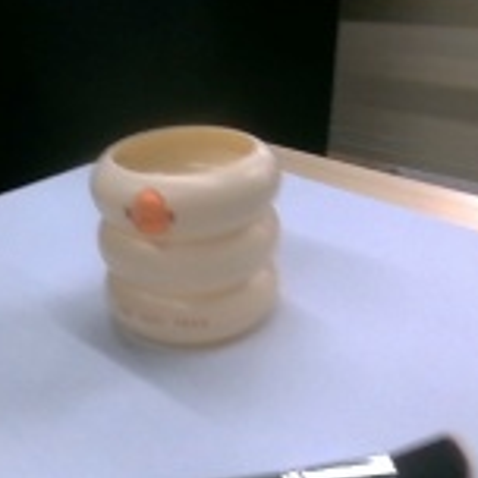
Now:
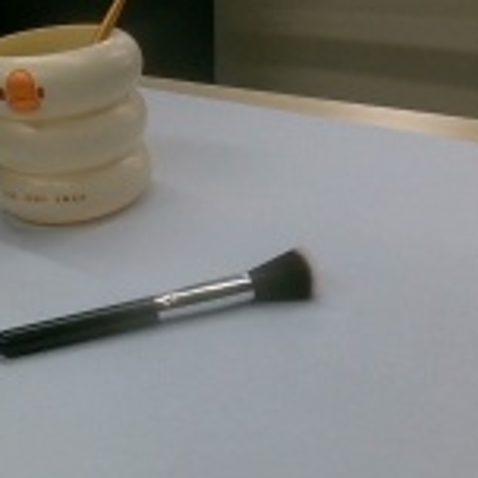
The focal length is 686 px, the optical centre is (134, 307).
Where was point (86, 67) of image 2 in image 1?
[222, 191]
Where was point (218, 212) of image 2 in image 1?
[352, 349]
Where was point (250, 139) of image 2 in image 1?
[387, 250]
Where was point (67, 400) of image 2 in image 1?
out of view
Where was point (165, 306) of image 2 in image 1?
out of view
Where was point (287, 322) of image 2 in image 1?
out of view
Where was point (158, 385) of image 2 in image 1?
out of view
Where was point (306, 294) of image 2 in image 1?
out of view
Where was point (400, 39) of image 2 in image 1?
out of view
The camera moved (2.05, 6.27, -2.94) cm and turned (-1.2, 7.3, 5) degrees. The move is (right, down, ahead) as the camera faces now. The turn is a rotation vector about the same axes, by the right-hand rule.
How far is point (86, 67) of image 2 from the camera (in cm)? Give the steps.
Match in image 1: (222, 191)
Lens distortion: small
Corrected for the turn = (222, 191) rotated by (1.2, -7.3, -5) degrees = (123, 174)
Parallax in y = 174 − 67 = 107 px
Pixels from centre = 174 − 307 = -133 px
Depth = (focal length × move down − pixels from centre × move ahead) ÷ parallax = (686 × 6.27 − (-133) × (-2.94)) ÷ 107 = (4301.22 − 391.02) ÷ 107 = 3910.2 ÷ 107 = 36.5 cm
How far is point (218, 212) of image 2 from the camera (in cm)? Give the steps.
Match in image 1: (352, 349)
Lens distortion: small
Corrected for the turn = (352, 349) rotated by (1.2, -7.3, -5) degrees = (261, 319)
Parallax in y = 319 − 212 = 107 px
Pixels from centre = 319 − 307 = 12 px
Depth = (focal length × move down − pixels from centre × move ahead) ÷ parallax = (686 × 6.27 − 12 × (-2.94)) ÷ 107 = (4301.22 − (-35.28)) ÷ 107 = 4336.5 ÷ 107 = 40.5 cm
